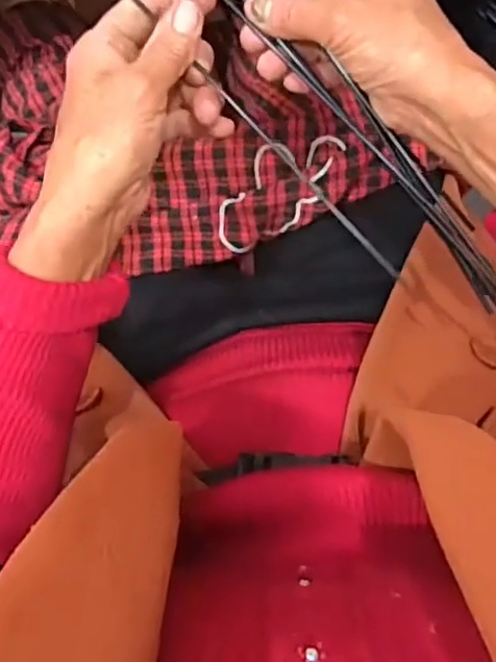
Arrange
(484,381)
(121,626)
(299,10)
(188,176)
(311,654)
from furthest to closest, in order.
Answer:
(188,176)
(484,381)
(299,10)
(311,654)
(121,626)

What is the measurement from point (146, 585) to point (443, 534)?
0.10 m

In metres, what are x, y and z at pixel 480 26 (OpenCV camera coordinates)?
(0.401, -0.524, 1.007)

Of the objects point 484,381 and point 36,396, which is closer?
point 36,396

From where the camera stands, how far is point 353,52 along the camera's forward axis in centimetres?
28.7

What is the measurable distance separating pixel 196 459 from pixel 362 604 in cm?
14.8

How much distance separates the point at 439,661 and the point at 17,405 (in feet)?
0.72

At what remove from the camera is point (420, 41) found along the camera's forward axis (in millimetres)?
275

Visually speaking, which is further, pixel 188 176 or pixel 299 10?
pixel 188 176

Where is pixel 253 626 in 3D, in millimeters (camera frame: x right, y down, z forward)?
(2, 94, 223)

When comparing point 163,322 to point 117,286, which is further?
point 163,322

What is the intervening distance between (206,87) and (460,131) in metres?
0.13

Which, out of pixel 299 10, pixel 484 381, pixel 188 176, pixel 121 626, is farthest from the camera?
pixel 188 176

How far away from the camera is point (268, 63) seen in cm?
32.8

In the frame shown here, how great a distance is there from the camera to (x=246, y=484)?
0.30m

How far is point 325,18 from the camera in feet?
0.94

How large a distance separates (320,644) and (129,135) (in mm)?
216

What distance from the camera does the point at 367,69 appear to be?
287mm

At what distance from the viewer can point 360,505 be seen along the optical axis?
286mm

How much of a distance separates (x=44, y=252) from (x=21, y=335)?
0.143 ft

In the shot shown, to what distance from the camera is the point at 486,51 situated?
3.355ft

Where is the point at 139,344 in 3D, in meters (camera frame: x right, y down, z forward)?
(-0.082, 0.007, 0.480)

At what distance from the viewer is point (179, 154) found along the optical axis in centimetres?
45.3
